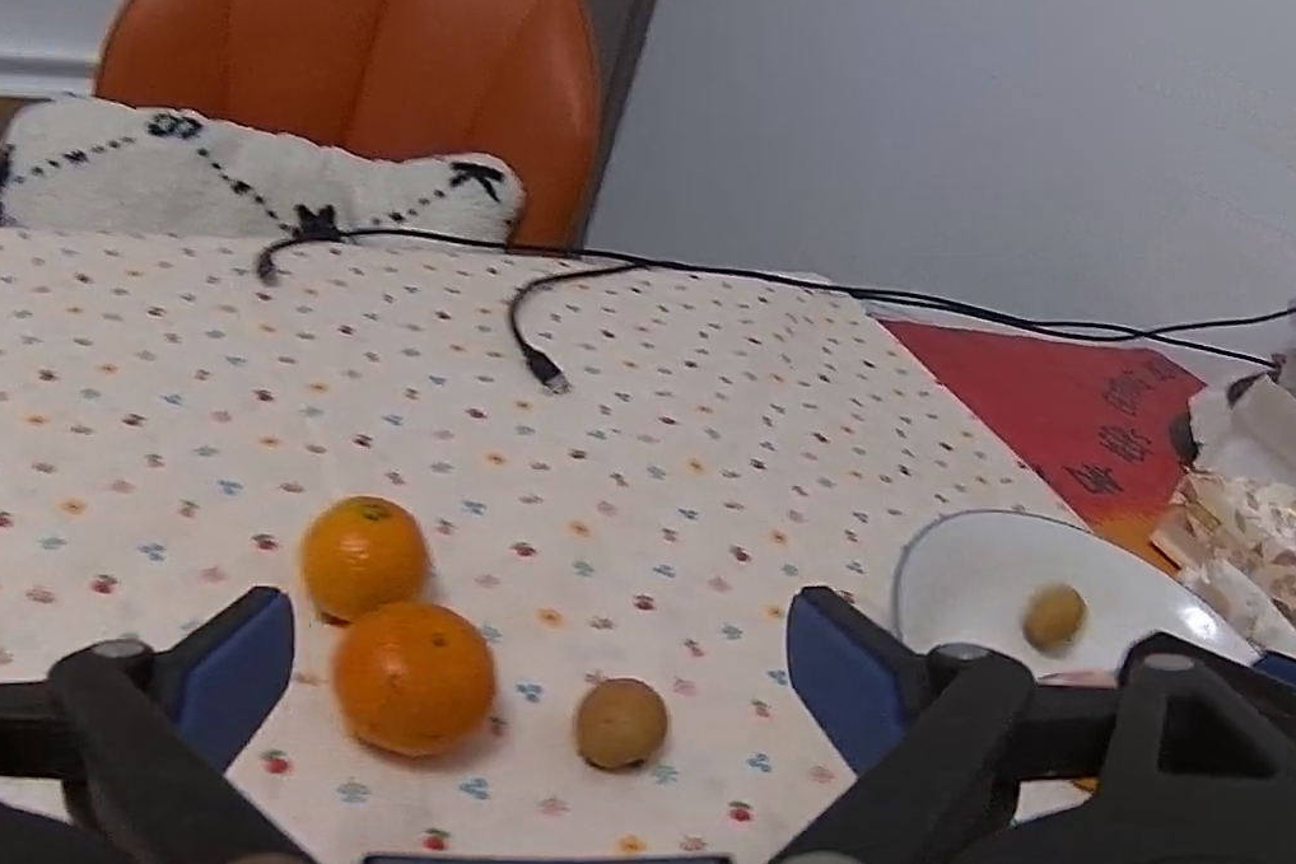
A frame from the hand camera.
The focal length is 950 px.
Any idea how far the small brown fruit seen at column 621, row 722 is from the plate seen at column 975, row 560?
A) 0.376 m
B) 0.178 m
B)
Before I pick it up, is the small brown fruit seen at column 621, row 722 wider than 0.058 m?
A) No
B) Yes
A)
what depth is the small brown fruit seen at column 621, row 722 at
A) 0.249 m
B) 0.134 m
A)
Which one is farther, camera-wise: the orange chair seen at column 352, row 64 or the plate seen at column 975, row 560?
A) the orange chair
B) the plate
A)
